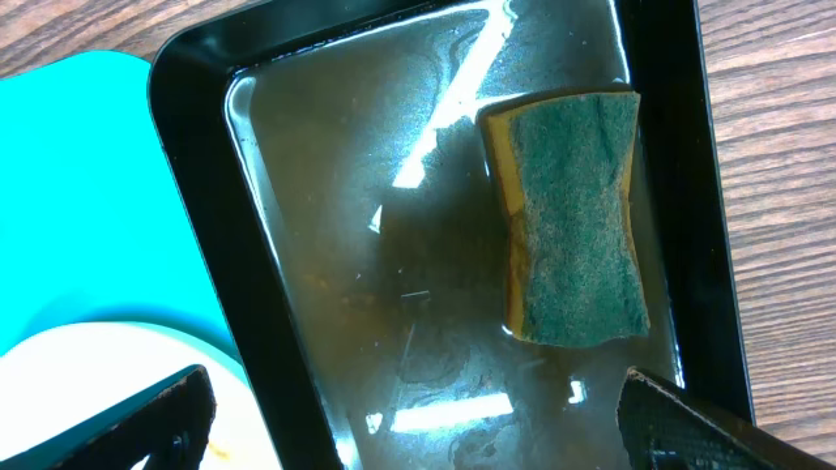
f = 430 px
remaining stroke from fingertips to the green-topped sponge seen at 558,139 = 8.0 centimeters
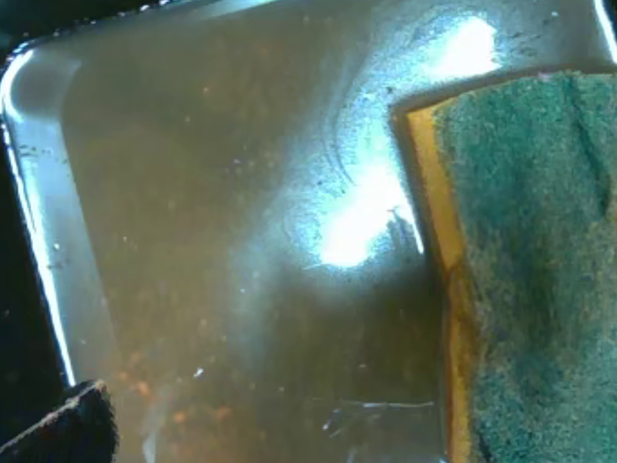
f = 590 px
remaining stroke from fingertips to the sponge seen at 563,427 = 2.5 centimeters
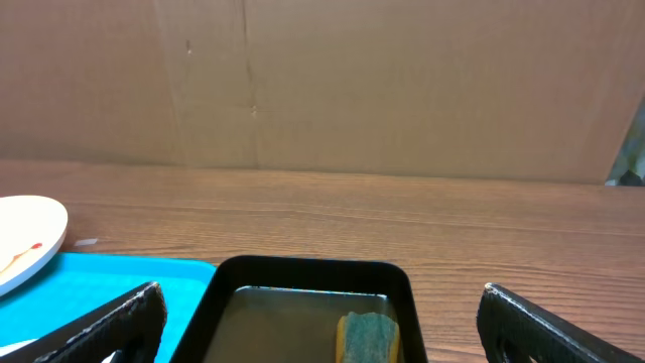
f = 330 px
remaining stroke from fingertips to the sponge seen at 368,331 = 12.1 centimeters
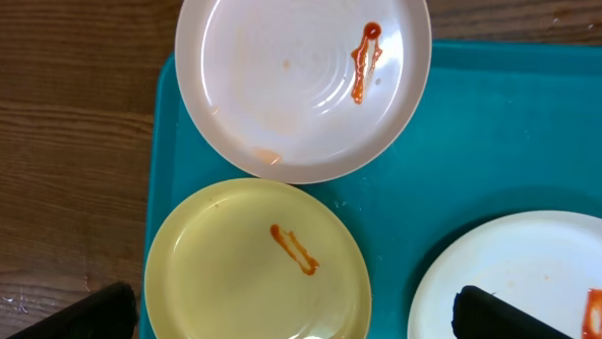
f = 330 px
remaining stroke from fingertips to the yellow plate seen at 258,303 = 13.6 centimeters
